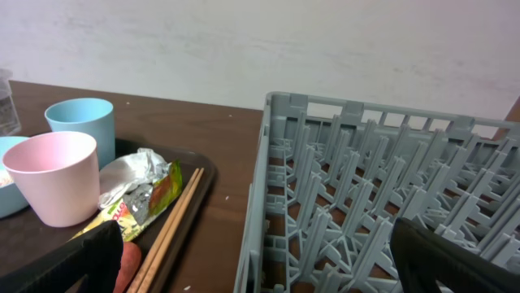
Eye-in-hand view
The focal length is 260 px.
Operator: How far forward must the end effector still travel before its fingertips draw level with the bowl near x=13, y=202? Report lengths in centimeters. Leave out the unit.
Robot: 14.9
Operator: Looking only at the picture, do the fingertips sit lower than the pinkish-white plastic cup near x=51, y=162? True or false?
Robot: True
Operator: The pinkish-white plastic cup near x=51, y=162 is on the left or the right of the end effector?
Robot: left
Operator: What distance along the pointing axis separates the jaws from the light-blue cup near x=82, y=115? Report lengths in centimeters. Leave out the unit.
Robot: 27.0
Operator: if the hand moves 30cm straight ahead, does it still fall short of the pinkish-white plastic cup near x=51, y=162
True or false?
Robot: False
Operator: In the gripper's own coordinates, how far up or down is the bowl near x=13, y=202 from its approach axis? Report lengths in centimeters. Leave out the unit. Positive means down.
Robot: 9.6
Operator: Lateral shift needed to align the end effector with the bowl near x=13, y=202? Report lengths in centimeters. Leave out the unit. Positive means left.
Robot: 25.5
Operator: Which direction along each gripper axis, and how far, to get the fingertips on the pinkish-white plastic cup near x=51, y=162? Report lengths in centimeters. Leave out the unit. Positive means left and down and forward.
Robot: [22.9, 6.6, 18.1]
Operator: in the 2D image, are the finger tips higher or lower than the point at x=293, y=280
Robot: Higher
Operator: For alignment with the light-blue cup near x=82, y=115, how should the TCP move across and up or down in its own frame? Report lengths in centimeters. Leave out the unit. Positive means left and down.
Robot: [24.2, 4.0]
